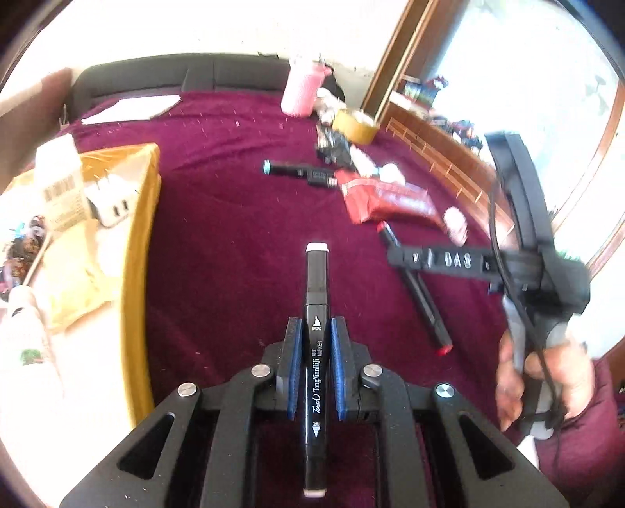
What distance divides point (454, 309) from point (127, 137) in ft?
1.731

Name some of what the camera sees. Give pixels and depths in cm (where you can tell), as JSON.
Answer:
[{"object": "white cap", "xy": [317, 247]}, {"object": "yellow-walled box", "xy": [137, 242], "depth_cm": 12.5}]

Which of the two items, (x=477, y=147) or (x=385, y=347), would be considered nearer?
(x=385, y=347)

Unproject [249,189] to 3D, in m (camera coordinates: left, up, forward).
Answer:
(0.071, 0.083, 0.250)

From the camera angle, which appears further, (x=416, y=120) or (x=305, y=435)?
(x=416, y=120)

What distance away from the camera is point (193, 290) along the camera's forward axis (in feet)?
0.510

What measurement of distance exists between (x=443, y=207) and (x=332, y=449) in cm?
43.5

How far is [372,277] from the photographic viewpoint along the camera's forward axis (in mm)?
222

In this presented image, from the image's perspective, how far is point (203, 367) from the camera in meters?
0.124

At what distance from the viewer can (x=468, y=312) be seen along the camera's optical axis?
23.8 cm

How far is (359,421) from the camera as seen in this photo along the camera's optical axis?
0.062m

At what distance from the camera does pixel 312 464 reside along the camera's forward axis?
8.0cm

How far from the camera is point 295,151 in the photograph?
1.154 feet

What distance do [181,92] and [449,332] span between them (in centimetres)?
77.9

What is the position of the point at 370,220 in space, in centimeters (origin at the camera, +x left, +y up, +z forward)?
(-6.8, 5.3, 28.0)

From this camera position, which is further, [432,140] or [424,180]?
[432,140]

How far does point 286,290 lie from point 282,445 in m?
0.113

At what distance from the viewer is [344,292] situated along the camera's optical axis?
7.89 inches
